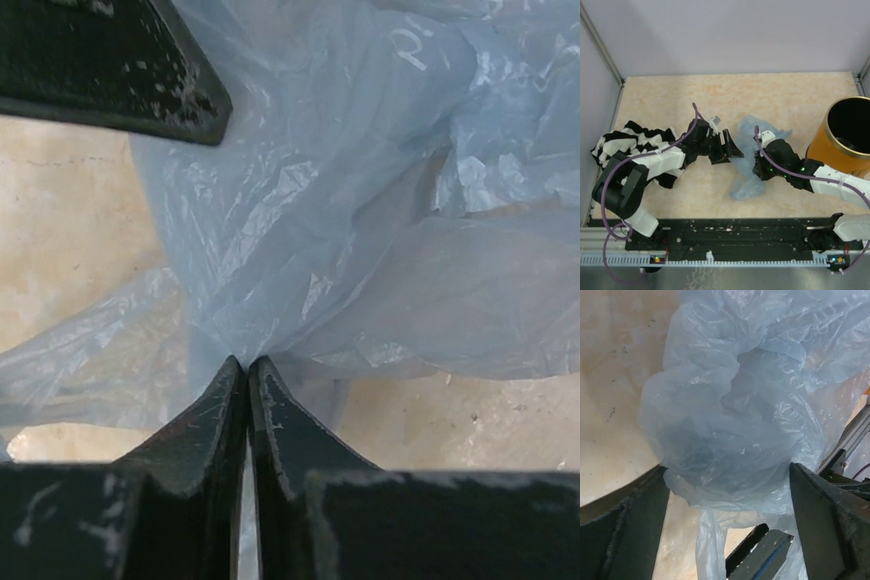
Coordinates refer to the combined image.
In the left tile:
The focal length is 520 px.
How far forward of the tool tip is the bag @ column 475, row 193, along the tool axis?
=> 6.1cm.
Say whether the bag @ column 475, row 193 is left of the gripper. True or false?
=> False.
